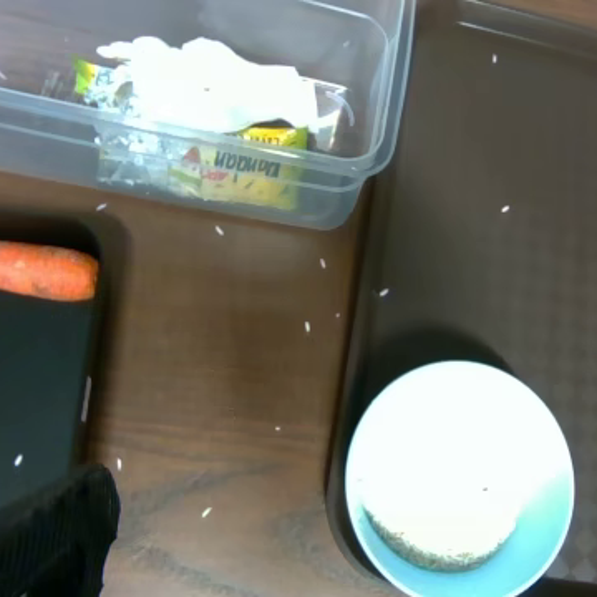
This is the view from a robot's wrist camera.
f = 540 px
Q1. Seen from the wrist camera, should the robot steer its gripper right or left to approach the carrot?
A1. left

Q2. If this photo were rotated 90 degrees counterclockwise, would the bowl seen at column 456, row 431 end up nearer the bottom or top?
A2. top

